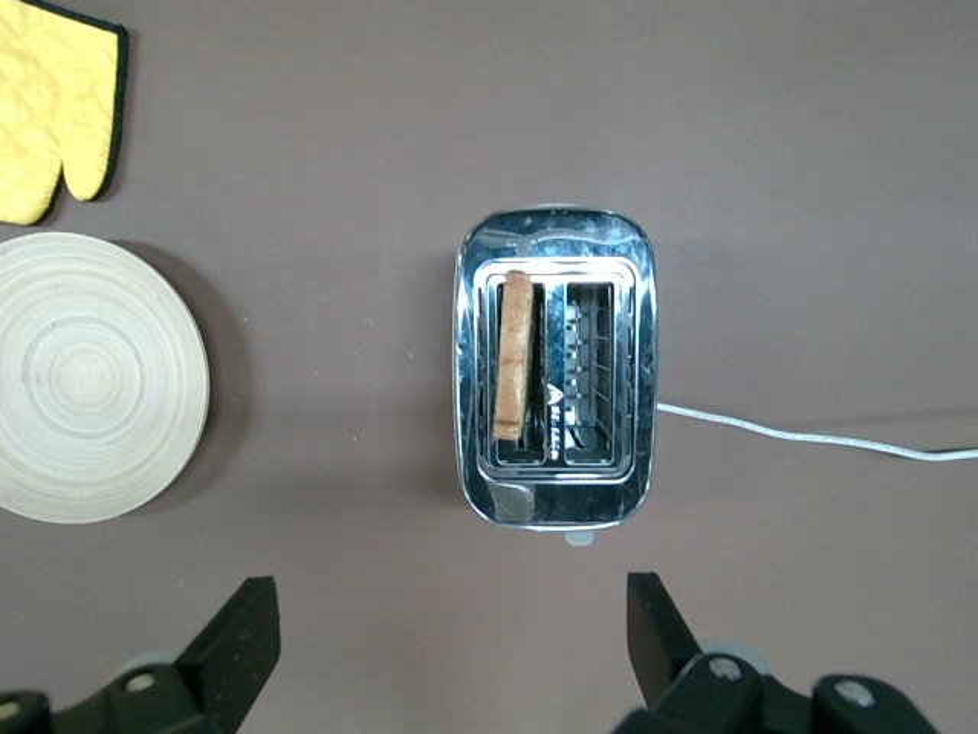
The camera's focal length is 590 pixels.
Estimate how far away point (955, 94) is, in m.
0.59
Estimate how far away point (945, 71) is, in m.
0.59
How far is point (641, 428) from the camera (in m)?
0.45
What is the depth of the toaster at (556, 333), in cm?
45.3
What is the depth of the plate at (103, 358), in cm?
62.2
